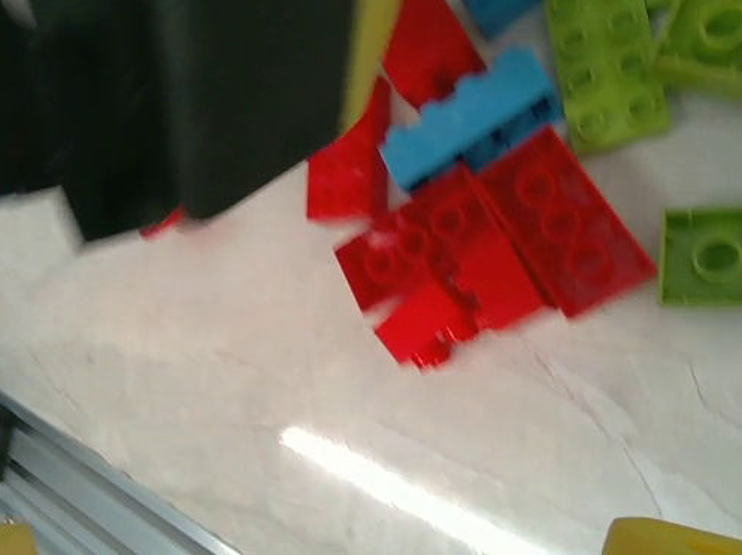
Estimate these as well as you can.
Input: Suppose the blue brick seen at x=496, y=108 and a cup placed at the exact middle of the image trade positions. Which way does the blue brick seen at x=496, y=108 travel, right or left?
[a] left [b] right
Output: a
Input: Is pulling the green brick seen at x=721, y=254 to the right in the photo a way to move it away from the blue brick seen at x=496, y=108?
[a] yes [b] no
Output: a
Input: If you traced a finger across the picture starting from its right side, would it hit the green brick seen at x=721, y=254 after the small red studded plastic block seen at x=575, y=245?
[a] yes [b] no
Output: b
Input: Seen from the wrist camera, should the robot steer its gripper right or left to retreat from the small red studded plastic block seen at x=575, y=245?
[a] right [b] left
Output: b
